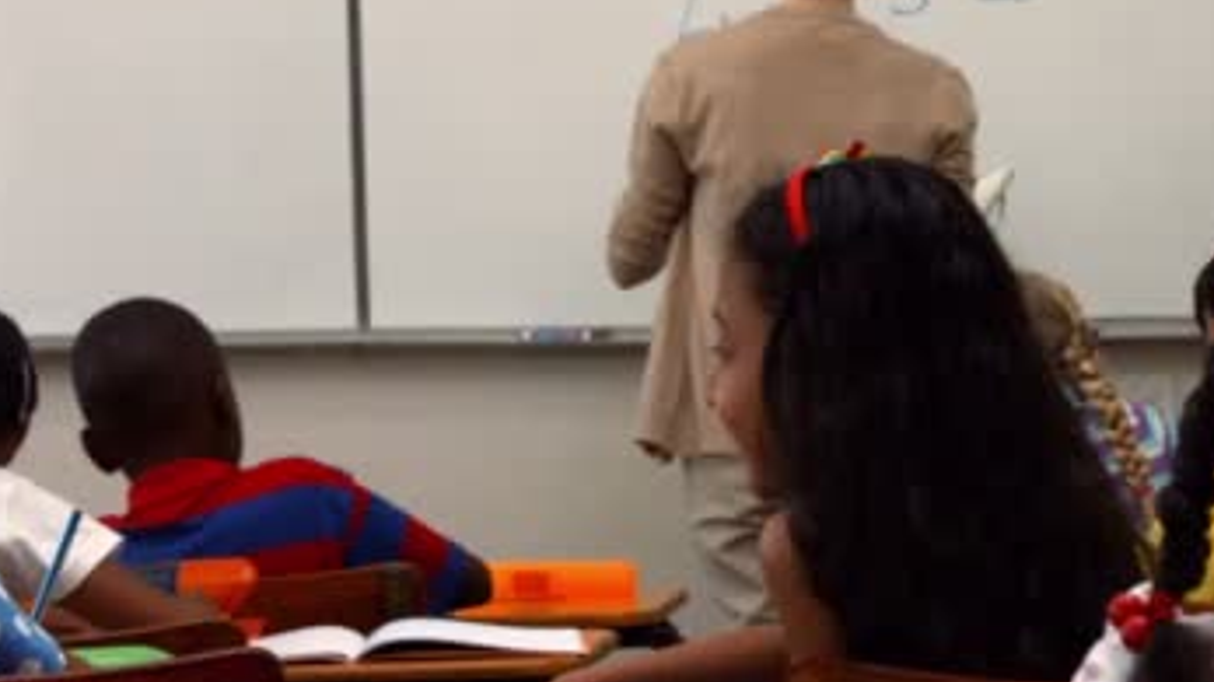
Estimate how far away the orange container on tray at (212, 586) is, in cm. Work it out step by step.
Edge pixels: (174, 579), (259, 579)
Physical size across the line of sight ~ 9.6 cm
Size in pixels = 259 - 174 = 85 px
Focal length ~ 2750 px
Distance = focal length * physical size / size in pixels = 2750 * 9.6 / 85 = 310.6 cm
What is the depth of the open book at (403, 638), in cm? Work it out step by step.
Edge pixels: (255, 642), (585, 634)
Physical size across the line of sight ~ 34.5 cm
Size in pixels = sqrt((585 - 255)**2 + (642 - 634)**2) = 330 px
Distance = focal length * physical size / size in pixels = 2750 * 34.5 / 330 = 287.5 cm
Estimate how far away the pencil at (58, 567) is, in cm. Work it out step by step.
Edge pixels: (77, 509), (35, 622)
Physical size across the line of sight ~ 11.8 cm
Size in pixels = sqrt((77 - 35)**2 + (622 - 509)**2) = 121 px
Distance = focal length * physical size / size in pixels = 2750 * 11.8 / 121 = 268.2 cm
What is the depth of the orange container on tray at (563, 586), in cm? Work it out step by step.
Edge pixels: (461, 611), (636, 606)
Physical size across the line of sight ~ 23.0 cm
Size in pixels = sqrt((636 - 461)**2 + (611 - 606)**2) = 175 px
Distance = focal length * physical size / size in pixels = 2750 * 23.0 / 175 = 361.4 cm
